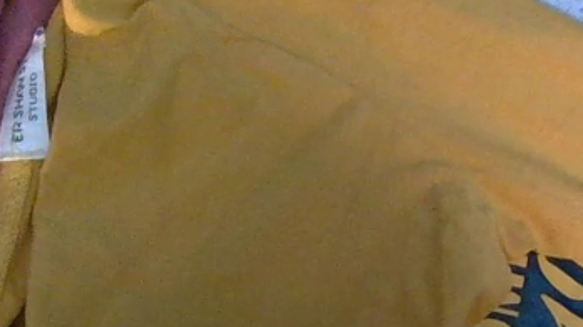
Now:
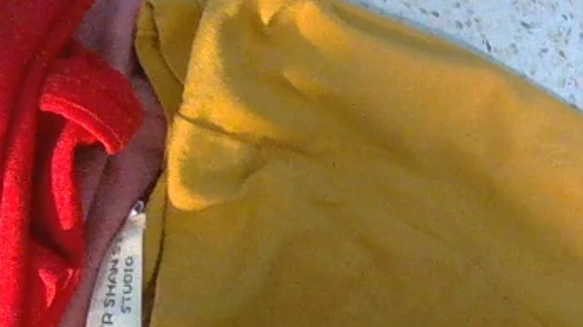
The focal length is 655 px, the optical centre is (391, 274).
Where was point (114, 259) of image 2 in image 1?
[21, 77]
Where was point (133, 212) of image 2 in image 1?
[35, 37]
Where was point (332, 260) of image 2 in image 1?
[227, 90]
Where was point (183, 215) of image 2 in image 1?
[80, 39]
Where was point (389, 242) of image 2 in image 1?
[280, 74]
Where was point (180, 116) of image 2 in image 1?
out of view
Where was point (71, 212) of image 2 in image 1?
out of view
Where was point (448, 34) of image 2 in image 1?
out of view
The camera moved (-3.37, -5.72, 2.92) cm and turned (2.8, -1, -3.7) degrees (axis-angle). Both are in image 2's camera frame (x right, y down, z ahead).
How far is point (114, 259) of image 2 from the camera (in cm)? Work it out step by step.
Same point in image 1: (21, 77)
Lens distortion: small
Corrected for the turn = (21, 77) rotated by (-2.8, 1, 3.7) degrees = (53, 91)
Disparity in y = 91 - 259 = -168 px
Pixels from centre = 91 - 274 = -183 px
Depth = (focal length * move down - pixels from centre * move ahead) / disparity = (655 * (-5.72) - (-183) * 2.92) / (-168) = (-3746.6 - (-534.36)) / (-168) = -3212.24 / (-168) = 19.1 cm
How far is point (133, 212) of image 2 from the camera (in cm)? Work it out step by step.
Same point in image 1: (35, 37)
Lens distortion: small
Corrected for the turn = (35, 37) rotated by (-2.8, 1, 3.7) degrees = (70, 53)
Disparity in y = 53 - 212 = -159 px
Pixels from centre = 53 - 274 = -221 px
Depth = (focal length * move down - pixels from centre * move ahead) / disparity = (655 * (-5.72) - (-221) * 2.92) / (-159) = (-3746.6 - (-645.32)) / (-159) = -3101.28 / (-159) = 19.5 cm
